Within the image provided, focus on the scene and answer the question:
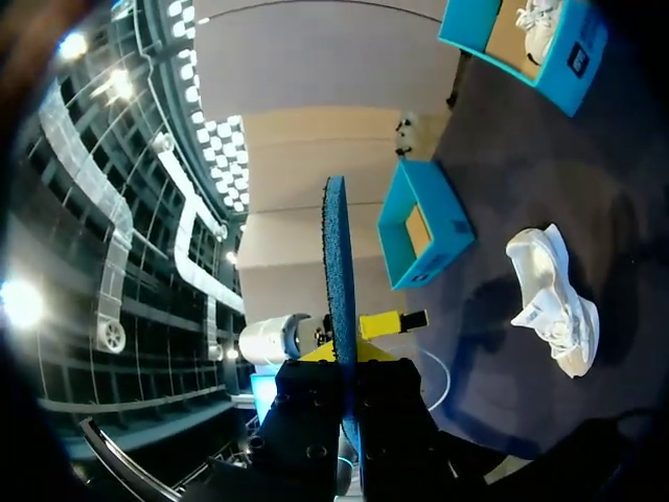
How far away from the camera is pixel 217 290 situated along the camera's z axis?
5.997 m

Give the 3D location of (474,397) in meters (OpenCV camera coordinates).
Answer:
(0.393, 0.443, 0.507)

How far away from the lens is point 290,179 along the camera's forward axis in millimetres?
2244

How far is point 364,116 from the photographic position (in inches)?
84.99

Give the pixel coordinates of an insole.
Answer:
[337,263]

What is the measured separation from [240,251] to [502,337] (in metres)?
1.965

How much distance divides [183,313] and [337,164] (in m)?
6.092

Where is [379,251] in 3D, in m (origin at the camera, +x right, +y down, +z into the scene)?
(0.275, -0.052, 1.966)

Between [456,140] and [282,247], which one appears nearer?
[456,140]

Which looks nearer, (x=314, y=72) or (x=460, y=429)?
(x=460, y=429)

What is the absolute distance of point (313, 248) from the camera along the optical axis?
193.5 centimetres

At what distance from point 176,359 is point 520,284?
7.252 meters

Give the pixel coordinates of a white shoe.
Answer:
(553,298)

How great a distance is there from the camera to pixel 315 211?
229.6cm

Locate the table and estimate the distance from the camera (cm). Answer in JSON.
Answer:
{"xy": [502, 188], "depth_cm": 40.0}

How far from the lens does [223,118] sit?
1026 mm

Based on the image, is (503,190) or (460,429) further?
(460,429)

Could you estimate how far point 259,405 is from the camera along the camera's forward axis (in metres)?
1.378

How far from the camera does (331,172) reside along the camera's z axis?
2.324 meters

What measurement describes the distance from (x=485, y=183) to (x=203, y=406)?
26.365ft
